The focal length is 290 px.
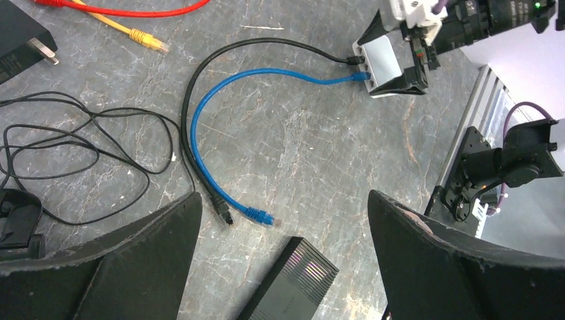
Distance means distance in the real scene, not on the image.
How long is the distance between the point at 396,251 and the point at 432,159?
46.7 cm

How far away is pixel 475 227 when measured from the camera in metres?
0.525

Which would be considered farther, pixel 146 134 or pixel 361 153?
pixel 361 153

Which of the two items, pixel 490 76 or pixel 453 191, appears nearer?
pixel 453 191

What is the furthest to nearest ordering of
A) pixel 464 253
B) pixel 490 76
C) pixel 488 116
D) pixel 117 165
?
pixel 490 76
pixel 488 116
pixel 117 165
pixel 464 253

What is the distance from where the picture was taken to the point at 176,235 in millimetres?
114

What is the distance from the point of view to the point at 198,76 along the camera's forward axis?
14.07 inches

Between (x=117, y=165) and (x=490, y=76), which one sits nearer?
(x=117, y=165)

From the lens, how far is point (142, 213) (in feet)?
0.975

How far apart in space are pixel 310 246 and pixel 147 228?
27.2cm

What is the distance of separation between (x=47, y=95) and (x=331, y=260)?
0.370m

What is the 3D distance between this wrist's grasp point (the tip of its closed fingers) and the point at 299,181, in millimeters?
239

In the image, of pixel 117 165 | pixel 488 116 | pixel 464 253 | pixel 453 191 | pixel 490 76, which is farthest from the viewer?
pixel 490 76

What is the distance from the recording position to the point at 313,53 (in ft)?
1.471

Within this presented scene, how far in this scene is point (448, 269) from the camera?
0.075m

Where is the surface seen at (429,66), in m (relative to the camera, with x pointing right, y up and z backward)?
(0.187, 0.124, -0.376)

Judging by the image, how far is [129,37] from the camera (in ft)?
1.081

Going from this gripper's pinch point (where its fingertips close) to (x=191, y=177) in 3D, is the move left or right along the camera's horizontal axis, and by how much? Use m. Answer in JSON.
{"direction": "left", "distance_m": 0.105}

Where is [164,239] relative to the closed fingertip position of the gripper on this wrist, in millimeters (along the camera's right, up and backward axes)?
(-42, -10, 46)

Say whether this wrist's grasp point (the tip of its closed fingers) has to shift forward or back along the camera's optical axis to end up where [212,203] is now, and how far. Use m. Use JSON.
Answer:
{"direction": "forward", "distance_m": 0.181}

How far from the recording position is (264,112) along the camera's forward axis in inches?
15.24

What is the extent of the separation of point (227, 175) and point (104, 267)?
0.278 metres

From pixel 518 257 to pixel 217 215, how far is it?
298mm

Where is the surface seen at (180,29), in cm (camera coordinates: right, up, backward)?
(-13.4, 16.6, -36.0)

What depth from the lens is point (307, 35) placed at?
0.451 meters

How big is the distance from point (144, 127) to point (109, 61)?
82mm

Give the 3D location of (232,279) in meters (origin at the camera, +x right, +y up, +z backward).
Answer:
(-0.062, -0.132, -0.322)
